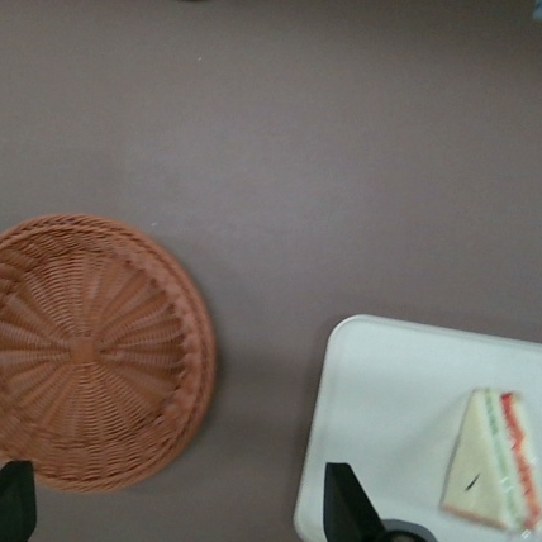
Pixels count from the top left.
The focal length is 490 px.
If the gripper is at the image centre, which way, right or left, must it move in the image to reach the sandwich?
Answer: Right.
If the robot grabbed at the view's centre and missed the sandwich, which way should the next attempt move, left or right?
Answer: Right.
